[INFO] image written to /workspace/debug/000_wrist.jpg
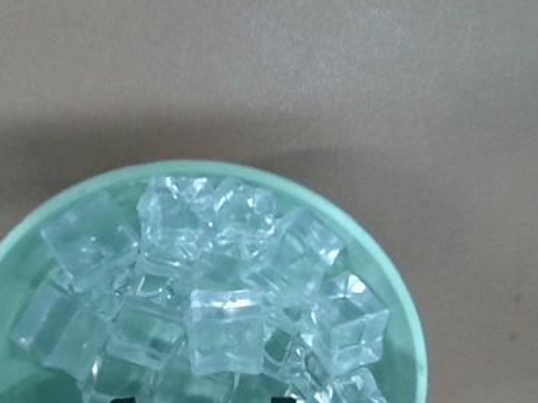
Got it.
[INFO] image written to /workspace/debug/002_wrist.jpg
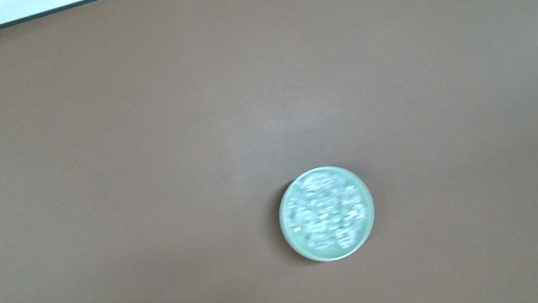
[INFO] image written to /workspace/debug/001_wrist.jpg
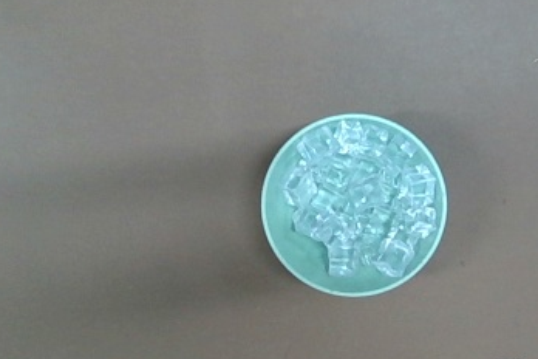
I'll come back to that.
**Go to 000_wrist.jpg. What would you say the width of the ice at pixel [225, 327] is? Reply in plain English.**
I'd put it at 2.4cm.

